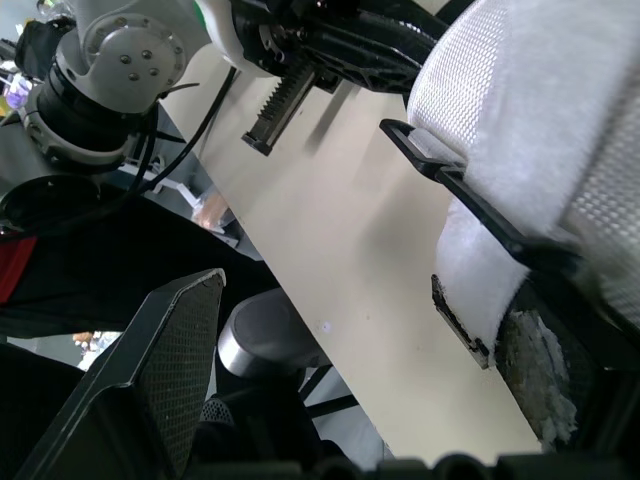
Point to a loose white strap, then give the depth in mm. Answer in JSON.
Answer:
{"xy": [480, 290], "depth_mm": 80}

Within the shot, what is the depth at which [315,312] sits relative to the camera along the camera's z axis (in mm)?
193

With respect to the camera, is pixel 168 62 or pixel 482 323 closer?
pixel 482 323

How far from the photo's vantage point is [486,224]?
0.220 ft

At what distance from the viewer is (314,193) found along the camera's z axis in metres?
0.213

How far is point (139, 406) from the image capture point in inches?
2.37

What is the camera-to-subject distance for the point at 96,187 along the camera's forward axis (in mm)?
284

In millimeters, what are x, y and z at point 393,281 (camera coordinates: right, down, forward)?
(30, 16, 168)

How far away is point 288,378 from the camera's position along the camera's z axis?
38.9cm

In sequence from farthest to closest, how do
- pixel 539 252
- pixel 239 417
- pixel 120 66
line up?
pixel 239 417
pixel 120 66
pixel 539 252

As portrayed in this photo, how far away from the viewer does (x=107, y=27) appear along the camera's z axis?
0.635 ft

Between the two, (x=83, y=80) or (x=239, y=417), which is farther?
(x=239, y=417)

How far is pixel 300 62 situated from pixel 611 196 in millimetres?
145

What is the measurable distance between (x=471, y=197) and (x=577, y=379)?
0.034 m

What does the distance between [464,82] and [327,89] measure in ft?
0.340

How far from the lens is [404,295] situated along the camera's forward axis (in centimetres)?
16.2

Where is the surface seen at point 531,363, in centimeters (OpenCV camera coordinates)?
(3.7, 2.2, 7.0)

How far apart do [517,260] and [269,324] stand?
1.096 ft
